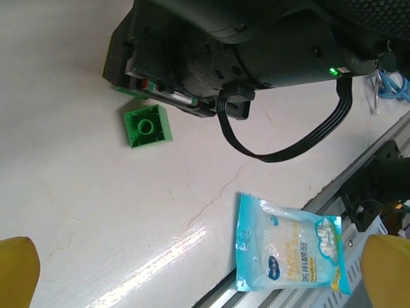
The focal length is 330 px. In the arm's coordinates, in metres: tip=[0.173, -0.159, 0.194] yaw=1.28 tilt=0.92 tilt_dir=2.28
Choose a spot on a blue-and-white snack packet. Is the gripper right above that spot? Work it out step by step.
Blue-and-white snack packet: at (284, 244)
Where the gripper would land: (55, 239)
Gap right in the image: about 0.236 m
Gap up in the image: about -0.012 m
Image right, in the arm's axes = (cos(yaw), sin(yaw)) = (cos(1.28), sin(1.28)) = (0.287, 0.958)
Image up, in the arm's axes = (-sin(yaw), cos(yaw)) = (-0.958, 0.287)
Move = gap right * image right + gap up * image up = 0.236 * (0.287, 0.958) + (-0.012) * (-0.958, 0.287) = (0.079, 0.223) m
New position = tip + move = (0.173, -0.159) + (0.079, 0.223) = (0.252, 0.064) m
Length of the move = sqrt(0.079^2 + 0.223^2) = 0.237 m
Lined up (within 0.02 m)? 0.237 >= 0.02, so no
